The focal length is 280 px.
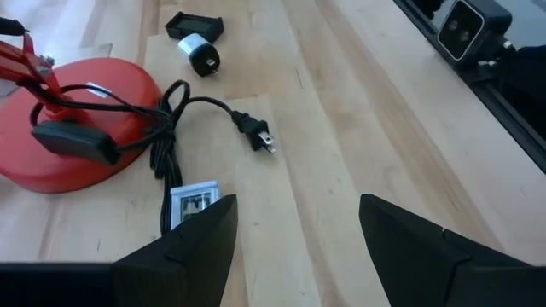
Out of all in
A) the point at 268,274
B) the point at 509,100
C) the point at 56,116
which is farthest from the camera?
the point at 509,100

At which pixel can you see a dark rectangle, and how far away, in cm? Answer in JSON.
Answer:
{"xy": [195, 25], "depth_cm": 33.0}

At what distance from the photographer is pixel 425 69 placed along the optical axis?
277 mm

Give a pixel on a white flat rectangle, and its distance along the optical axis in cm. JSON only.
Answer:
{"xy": [195, 202], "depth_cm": 19.7}

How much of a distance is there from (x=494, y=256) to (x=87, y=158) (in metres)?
0.236

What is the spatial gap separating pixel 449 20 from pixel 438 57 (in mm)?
36

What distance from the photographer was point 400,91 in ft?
0.859

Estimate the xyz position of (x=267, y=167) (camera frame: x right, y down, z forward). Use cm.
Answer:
(-0.7, 0.9, 22.4)

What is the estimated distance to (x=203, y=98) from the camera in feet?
0.855

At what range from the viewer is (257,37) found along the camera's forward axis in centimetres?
32.8

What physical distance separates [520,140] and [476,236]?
10.1cm

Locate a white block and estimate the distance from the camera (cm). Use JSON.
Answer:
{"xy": [200, 56], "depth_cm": 27.6}

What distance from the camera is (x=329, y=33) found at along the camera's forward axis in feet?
1.058

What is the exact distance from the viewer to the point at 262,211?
0.203 metres

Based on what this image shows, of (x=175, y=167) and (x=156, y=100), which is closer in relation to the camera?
(x=175, y=167)

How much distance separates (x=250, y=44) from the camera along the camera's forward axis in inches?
12.59

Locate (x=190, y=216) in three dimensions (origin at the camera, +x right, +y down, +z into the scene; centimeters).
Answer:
(-5.9, 4.2, 19.2)

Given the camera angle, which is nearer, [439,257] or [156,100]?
[439,257]

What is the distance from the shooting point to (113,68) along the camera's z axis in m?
0.268

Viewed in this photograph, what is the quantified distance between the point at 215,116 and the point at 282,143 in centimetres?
7.2
